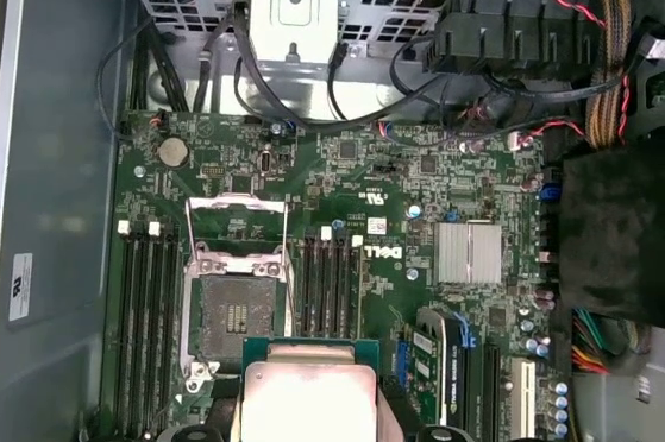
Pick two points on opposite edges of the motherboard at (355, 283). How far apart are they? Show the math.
True span: about 30.2 cm
Edge pixels: (110, 273), (544, 291)
Span in the image = sqrt((544 - 110)^2 + (291 - 273)^2) = 434 px
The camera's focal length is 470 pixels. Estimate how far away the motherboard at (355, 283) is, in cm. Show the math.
Distance = focal length * true span / span in the image = 470 * 30.2 / 434 = 32.7 cm
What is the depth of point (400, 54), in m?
0.359
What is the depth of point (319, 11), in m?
0.260
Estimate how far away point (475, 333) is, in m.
0.328
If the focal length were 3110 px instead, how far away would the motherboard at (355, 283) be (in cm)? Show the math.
Distance = focal length * true span / span in the image = 3110 * 30.2 / 434 = 216.4 cm
